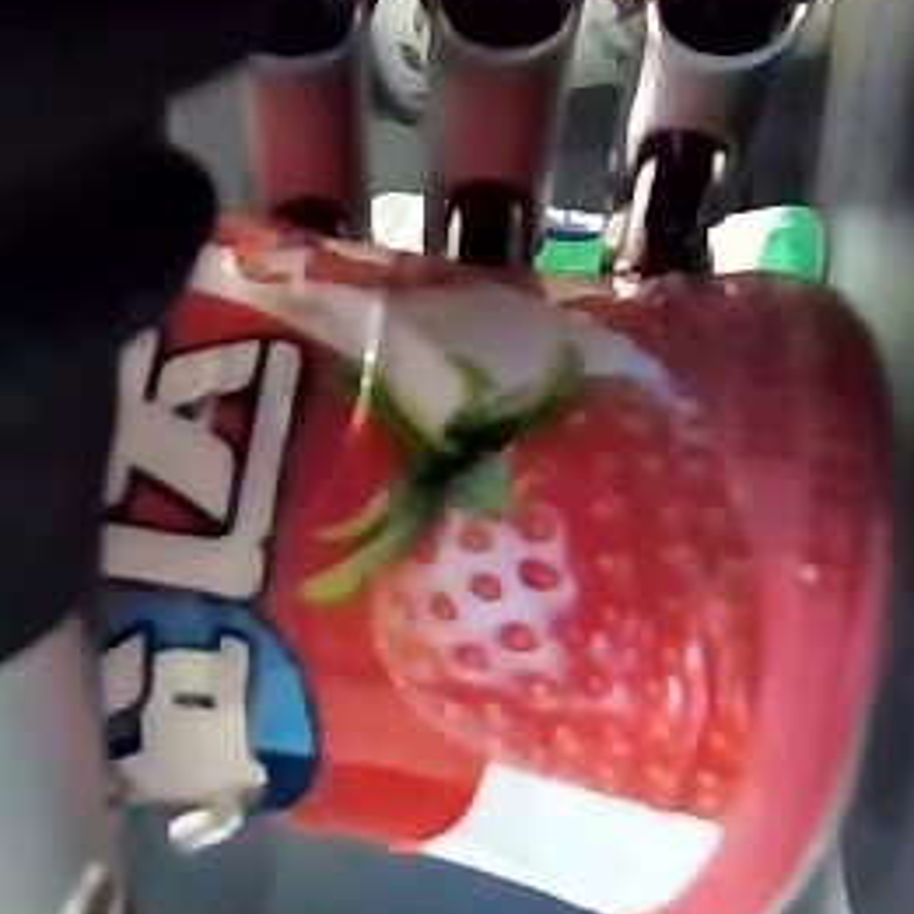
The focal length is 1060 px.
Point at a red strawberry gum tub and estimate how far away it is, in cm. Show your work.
Position in the image: (492, 569)
Edges: (459, 863), (523, 278)
Apparent size = sqrt((523 - 459)^2 + (863 - 278)^2) = 588 px
True size: about 5.7 cm
Distance from the camera = focal length * true size / apparent size = 1060 * 5.7 / 588 = 10.3 cm
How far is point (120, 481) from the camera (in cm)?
9.5
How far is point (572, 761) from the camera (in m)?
0.096
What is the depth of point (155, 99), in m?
0.057
